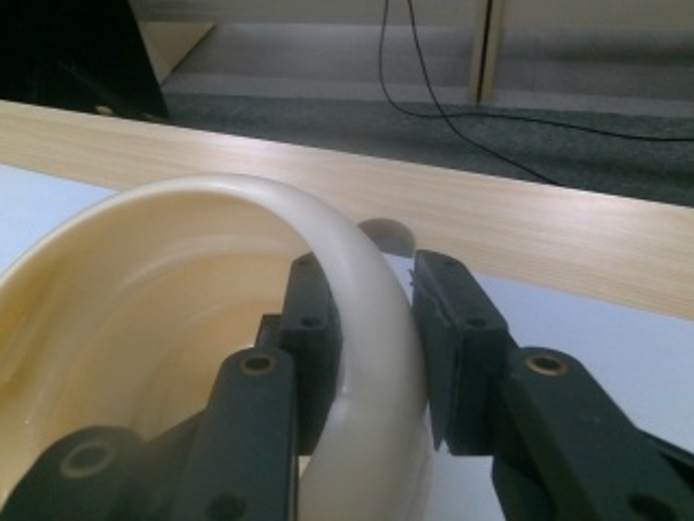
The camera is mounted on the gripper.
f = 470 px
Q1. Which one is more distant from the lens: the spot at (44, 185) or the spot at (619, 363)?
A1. spot at (44, 185)

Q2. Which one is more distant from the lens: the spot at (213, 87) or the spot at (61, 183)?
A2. spot at (213, 87)

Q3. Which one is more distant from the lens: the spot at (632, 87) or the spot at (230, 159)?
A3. spot at (632, 87)

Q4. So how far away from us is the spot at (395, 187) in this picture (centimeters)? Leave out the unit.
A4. 35.0

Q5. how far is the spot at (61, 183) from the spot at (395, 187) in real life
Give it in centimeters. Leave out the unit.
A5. 26.3

